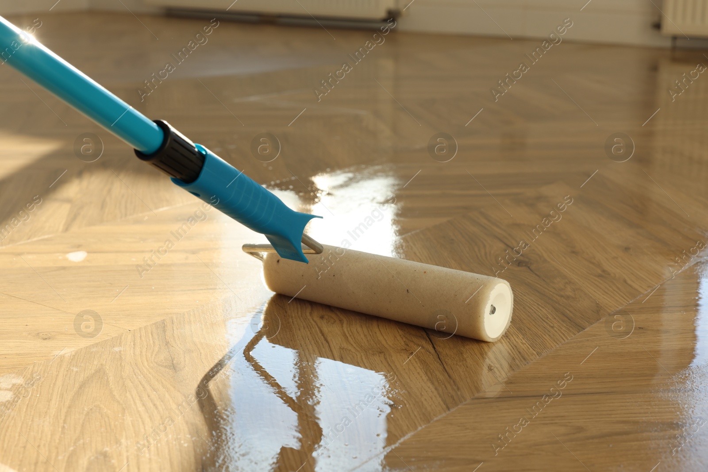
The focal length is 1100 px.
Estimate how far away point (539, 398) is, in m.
0.908
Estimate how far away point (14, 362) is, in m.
0.958
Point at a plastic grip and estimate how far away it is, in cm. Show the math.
Location: (248, 204)
Endpoints: (194, 144), (306, 259)
Apparent size = sqrt((306 - 194)^2 + (259 - 144)^2) = 161 px
Real size ≈ 13.0 cm
Depth = focal length * real size / apparent size = 1100 * 13.0 / 161 = 88.8 cm
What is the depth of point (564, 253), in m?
1.192
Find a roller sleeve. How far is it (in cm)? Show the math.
Location: (397, 291)
Endpoints: (263, 266), (509, 311)
Apparent size = sqrt((509 - 263)^2 + (311 - 266)^2) = 250 px
Real size ≈ 23.0 cm
Depth = focal length * real size / apparent size = 1100 * 23.0 / 250 = 101.2 cm
